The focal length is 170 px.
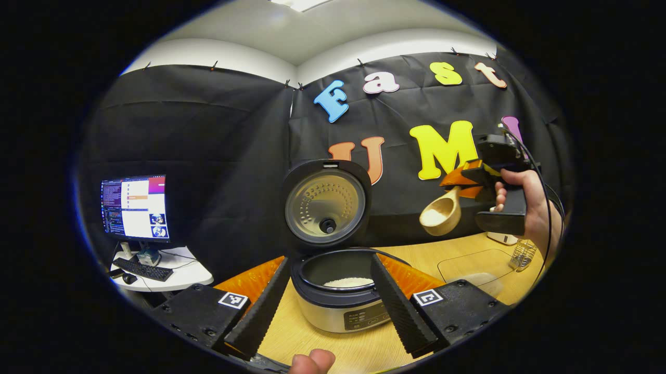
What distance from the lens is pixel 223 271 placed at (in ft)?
2.091

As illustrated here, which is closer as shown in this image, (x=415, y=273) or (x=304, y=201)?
(x=415, y=273)

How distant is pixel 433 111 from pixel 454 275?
76.2cm

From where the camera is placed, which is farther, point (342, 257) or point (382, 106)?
point (382, 106)

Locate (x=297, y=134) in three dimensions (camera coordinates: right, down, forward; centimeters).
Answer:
(-20.5, -37.5, 94.8)

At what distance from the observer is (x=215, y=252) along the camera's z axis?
641mm

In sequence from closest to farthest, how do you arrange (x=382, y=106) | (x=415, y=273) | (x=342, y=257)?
(x=415, y=273) < (x=342, y=257) < (x=382, y=106)

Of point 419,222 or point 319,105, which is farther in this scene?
point 319,105

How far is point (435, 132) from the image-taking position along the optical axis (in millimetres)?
592

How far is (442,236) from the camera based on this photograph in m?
0.608

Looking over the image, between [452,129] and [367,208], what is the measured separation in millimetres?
595

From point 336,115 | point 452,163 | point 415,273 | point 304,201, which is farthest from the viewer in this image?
point 336,115

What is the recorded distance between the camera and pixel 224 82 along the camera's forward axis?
0.634m

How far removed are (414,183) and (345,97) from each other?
26.50 inches

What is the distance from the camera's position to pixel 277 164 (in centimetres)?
90.8

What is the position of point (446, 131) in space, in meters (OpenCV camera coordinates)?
(0.515, -0.292, 0.565)

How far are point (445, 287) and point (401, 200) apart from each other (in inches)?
26.22

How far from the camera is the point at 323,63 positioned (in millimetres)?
1256

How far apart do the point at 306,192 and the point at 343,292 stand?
221 mm

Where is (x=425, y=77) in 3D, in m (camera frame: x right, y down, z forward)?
(0.504, -0.674, 0.577)

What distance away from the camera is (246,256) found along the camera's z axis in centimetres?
72.9

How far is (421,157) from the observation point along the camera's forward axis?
0.638 m

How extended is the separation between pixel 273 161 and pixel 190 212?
1.869ft
